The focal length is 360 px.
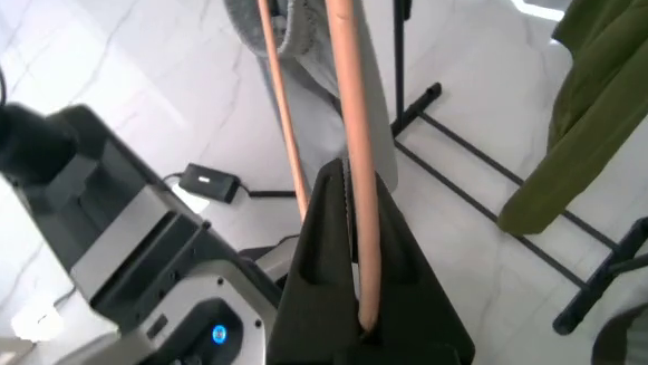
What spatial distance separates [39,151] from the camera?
0.422 meters

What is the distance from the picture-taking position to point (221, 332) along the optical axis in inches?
14.32

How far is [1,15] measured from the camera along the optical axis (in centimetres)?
196.1

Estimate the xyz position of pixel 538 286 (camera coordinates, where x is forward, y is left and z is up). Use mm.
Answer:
(967, -576, -279)

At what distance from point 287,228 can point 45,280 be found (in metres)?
0.876

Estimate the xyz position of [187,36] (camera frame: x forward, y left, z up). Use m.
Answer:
(1.600, 0.617, 0.663)

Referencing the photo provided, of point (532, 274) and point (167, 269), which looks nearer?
point (167, 269)

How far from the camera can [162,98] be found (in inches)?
57.65

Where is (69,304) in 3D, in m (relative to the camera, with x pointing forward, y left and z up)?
(1.153, 0.845, -0.404)

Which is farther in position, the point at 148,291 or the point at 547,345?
the point at 547,345

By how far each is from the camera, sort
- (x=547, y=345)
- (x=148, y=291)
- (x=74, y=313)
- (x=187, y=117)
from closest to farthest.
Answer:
(x=148, y=291) → (x=547, y=345) → (x=74, y=313) → (x=187, y=117)

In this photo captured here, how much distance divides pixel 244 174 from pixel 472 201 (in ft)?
2.461

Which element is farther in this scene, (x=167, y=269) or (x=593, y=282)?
(x=593, y=282)

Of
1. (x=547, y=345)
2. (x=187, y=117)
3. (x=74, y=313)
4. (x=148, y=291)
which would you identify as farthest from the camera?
(x=187, y=117)

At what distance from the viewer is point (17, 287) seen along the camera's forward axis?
122.2 centimetres

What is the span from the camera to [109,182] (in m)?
0.440

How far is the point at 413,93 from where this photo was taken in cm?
129.2

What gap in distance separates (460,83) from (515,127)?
0.813ft

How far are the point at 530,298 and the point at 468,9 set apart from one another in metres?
1.076

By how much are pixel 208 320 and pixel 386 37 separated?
1.318 metres

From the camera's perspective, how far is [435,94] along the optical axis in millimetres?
1246

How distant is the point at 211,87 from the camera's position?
144.7 centimetres

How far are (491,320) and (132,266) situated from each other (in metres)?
0.913
